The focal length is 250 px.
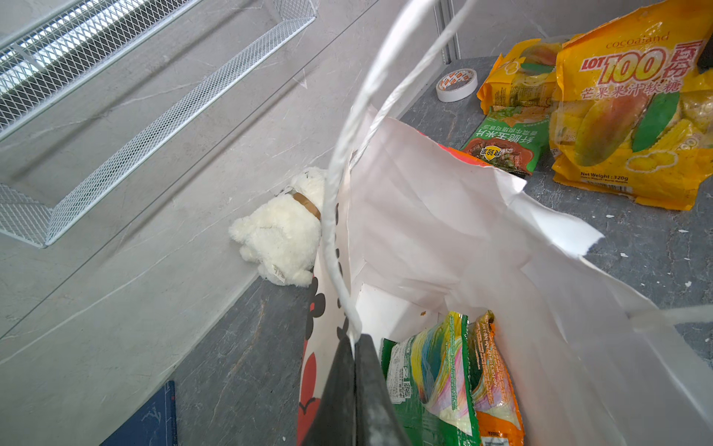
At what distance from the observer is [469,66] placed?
25.72 inches

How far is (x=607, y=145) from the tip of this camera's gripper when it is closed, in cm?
35.5

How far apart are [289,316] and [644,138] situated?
0.503 metres

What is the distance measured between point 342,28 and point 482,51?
41.8 centimetres

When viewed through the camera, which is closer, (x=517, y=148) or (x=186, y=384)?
(x=517, y=148)

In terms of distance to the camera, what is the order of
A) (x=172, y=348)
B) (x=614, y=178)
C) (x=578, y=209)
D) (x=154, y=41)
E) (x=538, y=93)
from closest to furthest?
1. (x=614, y=178)
2. (x=578, y=209)
3. (x=154, y=41)
4. (x=538, y=93)
5. (x=172, y=348)

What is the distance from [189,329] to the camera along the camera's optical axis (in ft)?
1.635

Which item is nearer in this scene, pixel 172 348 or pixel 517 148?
pixel 517 148

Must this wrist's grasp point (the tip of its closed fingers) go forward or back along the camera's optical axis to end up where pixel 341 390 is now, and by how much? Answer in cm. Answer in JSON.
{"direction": "back", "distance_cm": 2.7}

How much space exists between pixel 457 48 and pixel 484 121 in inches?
15.44

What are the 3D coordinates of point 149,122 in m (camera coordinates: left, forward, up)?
(0.313, 0.374, 0.124)

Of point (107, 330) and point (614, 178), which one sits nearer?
point (614, 178)

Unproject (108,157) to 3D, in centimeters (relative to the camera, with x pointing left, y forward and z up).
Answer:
(35.7, 35.7, 7.2)

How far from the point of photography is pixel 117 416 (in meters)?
0.466

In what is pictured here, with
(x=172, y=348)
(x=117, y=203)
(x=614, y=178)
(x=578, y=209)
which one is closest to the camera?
(x=614, y=178)

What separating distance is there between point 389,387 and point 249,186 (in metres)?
0.416

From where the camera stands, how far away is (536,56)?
1.440 feet

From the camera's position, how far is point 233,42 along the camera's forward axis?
411 mm

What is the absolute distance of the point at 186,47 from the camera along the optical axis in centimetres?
37.7

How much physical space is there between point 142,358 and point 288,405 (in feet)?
1.083

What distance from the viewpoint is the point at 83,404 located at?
42.9cm

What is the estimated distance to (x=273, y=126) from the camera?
19.36 inches

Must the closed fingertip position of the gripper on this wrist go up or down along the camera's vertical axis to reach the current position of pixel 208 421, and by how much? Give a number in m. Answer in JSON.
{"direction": "down", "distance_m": 0.250}

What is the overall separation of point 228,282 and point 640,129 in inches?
25.64

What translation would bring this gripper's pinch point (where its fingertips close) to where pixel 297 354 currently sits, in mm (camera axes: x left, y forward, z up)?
(90, 287, -154)

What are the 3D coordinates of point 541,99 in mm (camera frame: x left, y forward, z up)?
(-312, 419, 176)

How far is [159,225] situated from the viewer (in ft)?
1.382
